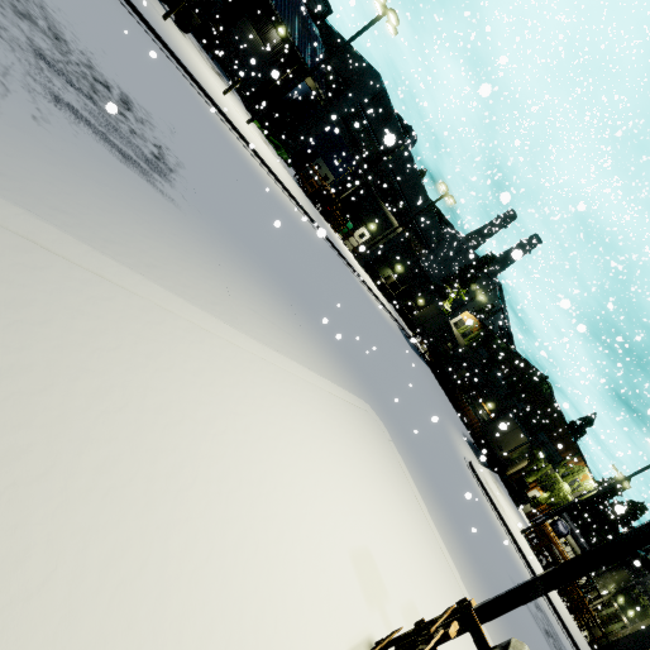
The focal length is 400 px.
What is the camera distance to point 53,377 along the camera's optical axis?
10.5ft

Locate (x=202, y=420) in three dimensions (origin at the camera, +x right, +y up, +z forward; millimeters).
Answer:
(-1270, -1008, 4365)

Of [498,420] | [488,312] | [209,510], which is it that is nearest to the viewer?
[209,510]

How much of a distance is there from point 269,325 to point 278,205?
1157cm

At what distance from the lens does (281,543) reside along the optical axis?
13.9 ft

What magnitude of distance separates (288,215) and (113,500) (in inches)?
702

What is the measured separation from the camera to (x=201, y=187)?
33.3 ft

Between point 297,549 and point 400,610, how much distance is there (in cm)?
236

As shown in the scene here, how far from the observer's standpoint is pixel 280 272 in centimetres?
1190

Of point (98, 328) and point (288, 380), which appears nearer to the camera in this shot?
point (98, 328)

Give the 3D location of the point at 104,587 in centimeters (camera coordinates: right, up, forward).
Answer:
(-135, -162, 259)

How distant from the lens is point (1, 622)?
6.90 feet

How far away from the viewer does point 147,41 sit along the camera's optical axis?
14749 mm

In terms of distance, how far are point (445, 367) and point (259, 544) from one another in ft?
141

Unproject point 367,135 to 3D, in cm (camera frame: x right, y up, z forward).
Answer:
(396, 1719, 3684)

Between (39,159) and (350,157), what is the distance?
3588cm

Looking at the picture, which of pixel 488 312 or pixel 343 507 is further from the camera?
pixel 488 312

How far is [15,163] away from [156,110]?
7024 millimetres

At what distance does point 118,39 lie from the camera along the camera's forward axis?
1154 cm

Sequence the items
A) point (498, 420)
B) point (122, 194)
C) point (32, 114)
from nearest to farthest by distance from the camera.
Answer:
point (32, 114) < point (122, 194) < point (498, 420)

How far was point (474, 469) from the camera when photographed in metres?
23.1

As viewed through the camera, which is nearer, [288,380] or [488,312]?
[288,380]

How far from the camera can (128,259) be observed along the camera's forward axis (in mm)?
5503
